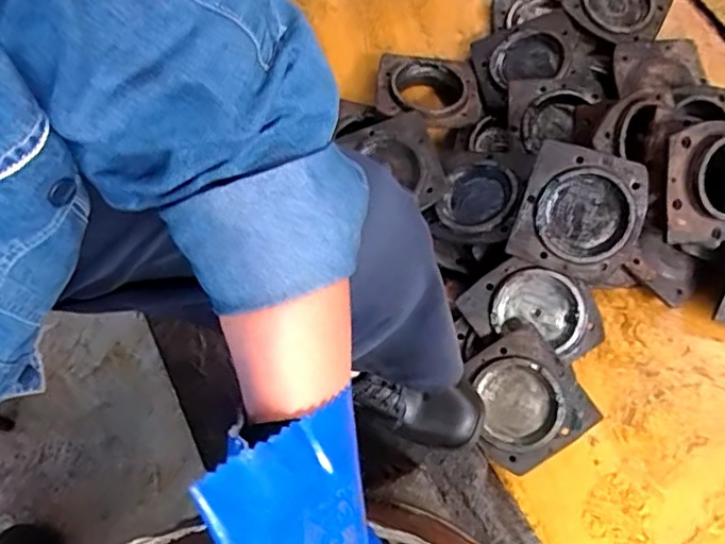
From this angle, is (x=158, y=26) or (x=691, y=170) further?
(x=691, y=170)

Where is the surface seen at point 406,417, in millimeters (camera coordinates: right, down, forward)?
(56, 183, 766)

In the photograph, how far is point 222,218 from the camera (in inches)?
11.71

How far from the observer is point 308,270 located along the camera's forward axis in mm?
306

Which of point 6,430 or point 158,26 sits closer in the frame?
point 158,26

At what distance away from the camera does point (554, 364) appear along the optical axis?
2.625 ft

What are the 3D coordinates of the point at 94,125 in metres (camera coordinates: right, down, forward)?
(-0.115, -0.063, 0.260)

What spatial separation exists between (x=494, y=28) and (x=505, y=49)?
0.110 metres

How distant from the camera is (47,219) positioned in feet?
1.013

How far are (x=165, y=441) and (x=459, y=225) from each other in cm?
51.6

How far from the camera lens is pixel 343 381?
319 mm

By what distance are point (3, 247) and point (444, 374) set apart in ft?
1.361

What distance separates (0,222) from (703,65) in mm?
1232

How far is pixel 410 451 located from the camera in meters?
0.808

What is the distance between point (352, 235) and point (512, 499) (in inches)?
23.30

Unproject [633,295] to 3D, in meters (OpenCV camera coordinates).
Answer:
(0.400, 0.035, 0.897)

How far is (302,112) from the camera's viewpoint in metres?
0.315

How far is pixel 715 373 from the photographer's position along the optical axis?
0.849 metres

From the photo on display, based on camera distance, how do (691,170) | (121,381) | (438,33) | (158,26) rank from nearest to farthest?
(158,26)
(691,170)
(121,381)
(438,33)

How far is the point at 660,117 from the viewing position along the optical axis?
0.878m

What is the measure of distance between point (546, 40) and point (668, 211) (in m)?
0.470

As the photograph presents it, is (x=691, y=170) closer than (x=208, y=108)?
No

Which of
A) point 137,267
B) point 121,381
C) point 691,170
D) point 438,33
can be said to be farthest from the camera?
point 438,33
